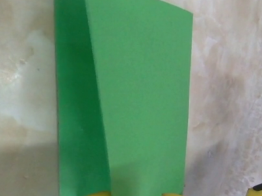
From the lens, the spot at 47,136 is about 9.2 centimetres away.
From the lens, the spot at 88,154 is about 10.4 centimetres away.
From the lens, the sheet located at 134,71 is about 10.5 centimetres away.
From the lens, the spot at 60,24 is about 8.8 centimetres away.
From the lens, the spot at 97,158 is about 10.6 centimetres away.
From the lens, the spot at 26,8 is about 7.9 centimetres away.
